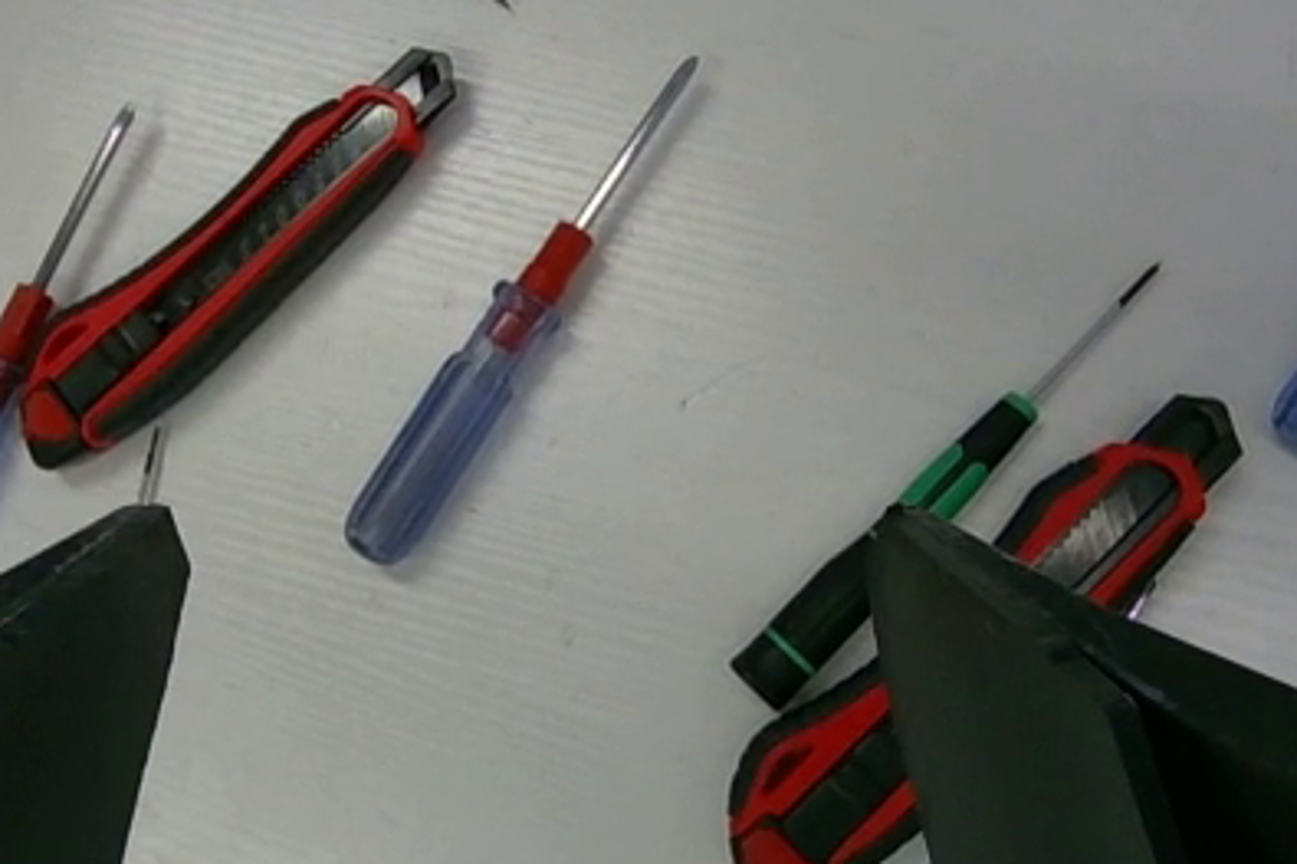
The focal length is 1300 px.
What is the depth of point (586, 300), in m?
0.349
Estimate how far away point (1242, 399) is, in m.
0.310
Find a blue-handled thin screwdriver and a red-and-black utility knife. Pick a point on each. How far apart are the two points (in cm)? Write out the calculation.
Blue-handled thin screwdriver: pixel (467, 395), depth ≈ 33.6 cm
Red-and-black utility knife: pixel (139, 343), depth ≈ 35.4 cm
Difference across the image ≈ 9.2 cm
Depth difference = 35.4 - 33.6 = 1.8 cm
Distance = sqrt(difference across the image^2 + depth difference^2) = sqrt(9.2^2 + 1.8^2) = 9.4 cm
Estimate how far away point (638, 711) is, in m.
0.328
